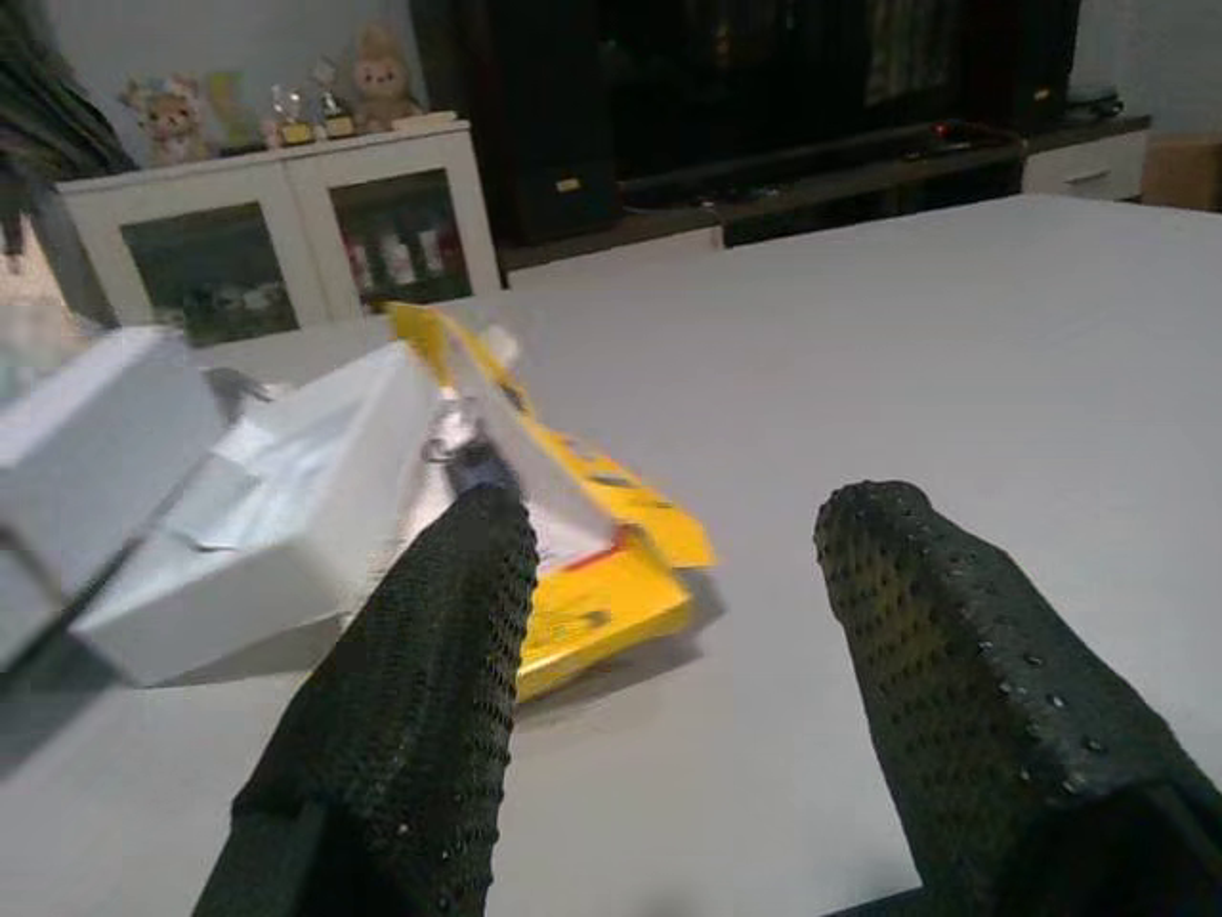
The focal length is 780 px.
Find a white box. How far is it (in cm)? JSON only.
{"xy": [277, 533], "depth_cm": 25.0}
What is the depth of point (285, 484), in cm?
34.1
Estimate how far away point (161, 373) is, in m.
0.300
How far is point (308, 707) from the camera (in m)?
0.064
